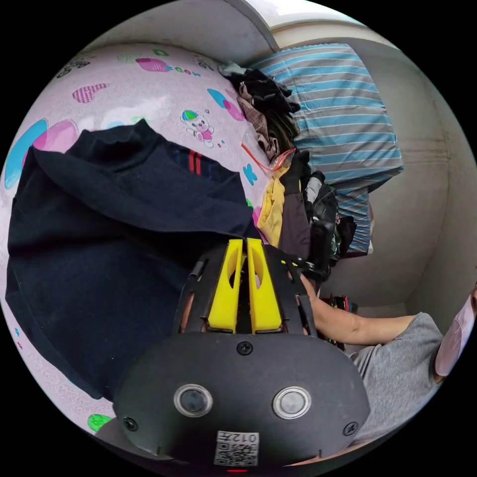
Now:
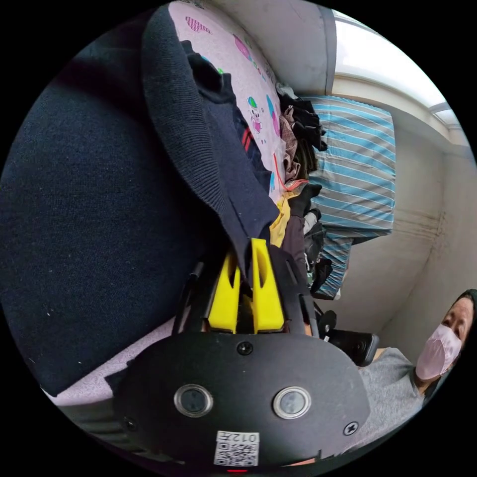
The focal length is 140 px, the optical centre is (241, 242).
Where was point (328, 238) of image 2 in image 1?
[341, 195]
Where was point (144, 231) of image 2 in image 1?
[140, 303]
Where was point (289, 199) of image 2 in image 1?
[280, 178]
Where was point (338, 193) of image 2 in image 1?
[333, 146]
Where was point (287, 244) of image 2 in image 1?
[286, 230]
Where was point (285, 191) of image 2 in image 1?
[274, 171]
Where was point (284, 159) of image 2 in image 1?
[258, 140]
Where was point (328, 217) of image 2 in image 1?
[333, 175]
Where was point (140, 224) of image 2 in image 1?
[136, 301]
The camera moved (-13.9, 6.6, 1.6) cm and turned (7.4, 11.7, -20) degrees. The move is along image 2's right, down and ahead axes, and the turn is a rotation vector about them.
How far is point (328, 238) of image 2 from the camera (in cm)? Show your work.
In image 1: (341, 195)
Lens distortion: too large to triangulate
Depth by eye ≈ 152.4 cm
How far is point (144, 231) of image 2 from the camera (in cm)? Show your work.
In image 1: (140, 303)
Lens distortion: too large to triangulate
Depth by eye ≈ 12.2 cm
